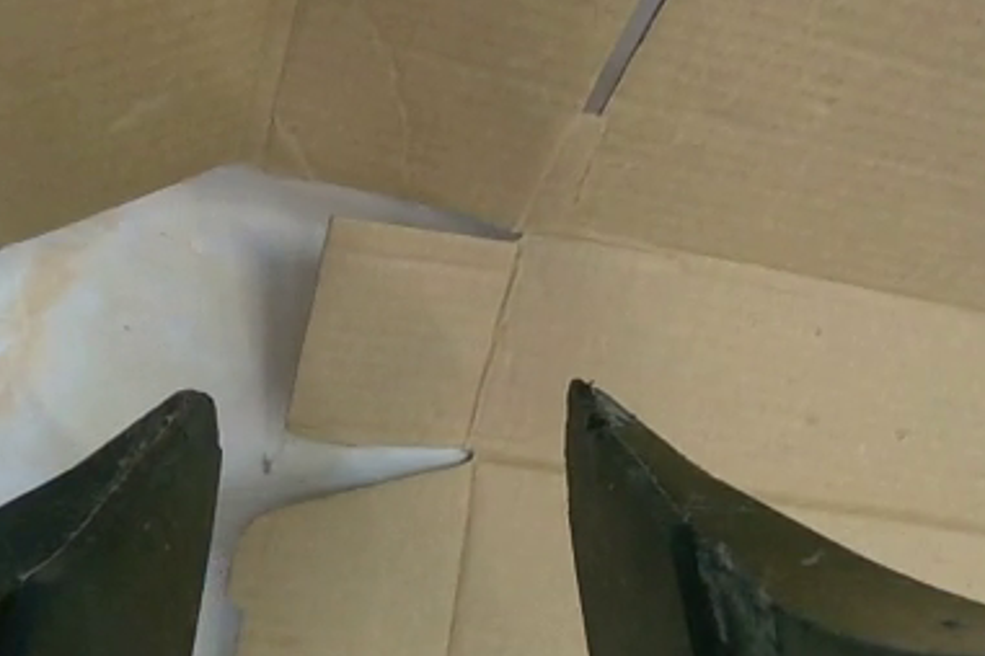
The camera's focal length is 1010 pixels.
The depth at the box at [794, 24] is 16.2 cm.
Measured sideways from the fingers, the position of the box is 6.6 cm right.
